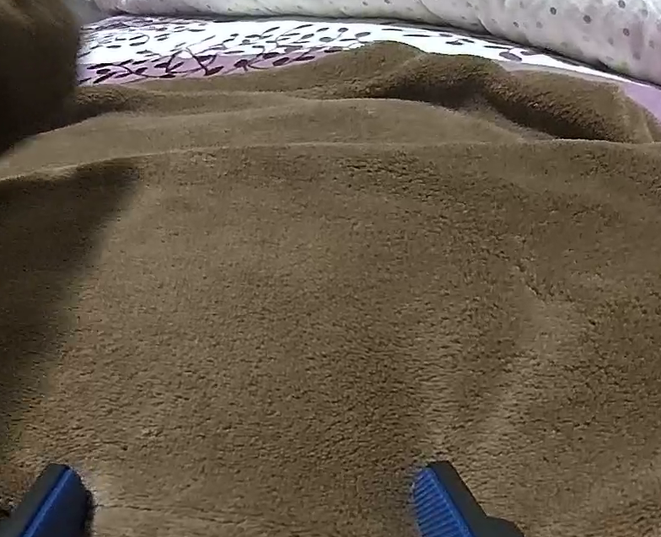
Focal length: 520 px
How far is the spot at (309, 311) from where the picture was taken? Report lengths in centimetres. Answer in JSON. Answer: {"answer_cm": 13.8}
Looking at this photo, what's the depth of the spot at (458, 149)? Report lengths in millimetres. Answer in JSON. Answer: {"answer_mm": 182}
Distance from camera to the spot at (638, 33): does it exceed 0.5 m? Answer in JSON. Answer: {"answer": false}
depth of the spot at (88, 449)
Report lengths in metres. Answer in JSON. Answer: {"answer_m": 0.109}
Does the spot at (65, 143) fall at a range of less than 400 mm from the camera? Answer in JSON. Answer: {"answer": true}
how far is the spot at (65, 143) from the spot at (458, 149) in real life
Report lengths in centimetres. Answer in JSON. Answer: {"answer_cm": 22.1}
